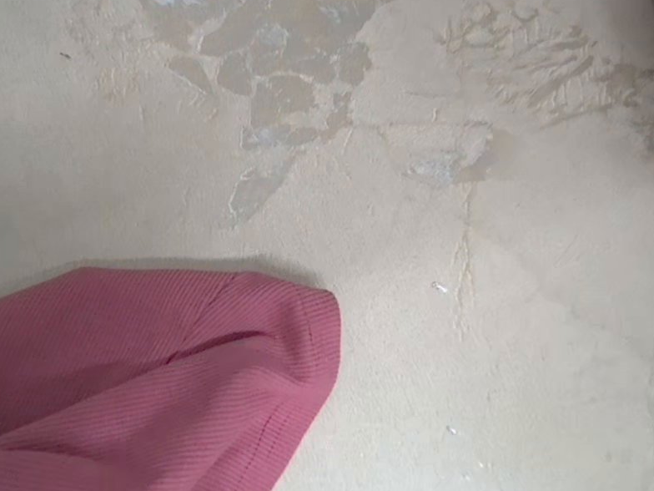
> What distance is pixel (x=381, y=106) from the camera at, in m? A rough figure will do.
Maybe 0.25 meters.
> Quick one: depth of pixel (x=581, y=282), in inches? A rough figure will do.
10 inches or so.
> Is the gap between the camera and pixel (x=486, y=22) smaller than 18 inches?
yes
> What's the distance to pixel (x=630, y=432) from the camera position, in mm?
About 247 millimeters.
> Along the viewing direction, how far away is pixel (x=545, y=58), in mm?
The depth is 268 millimeters.
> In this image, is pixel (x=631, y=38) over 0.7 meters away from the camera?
no
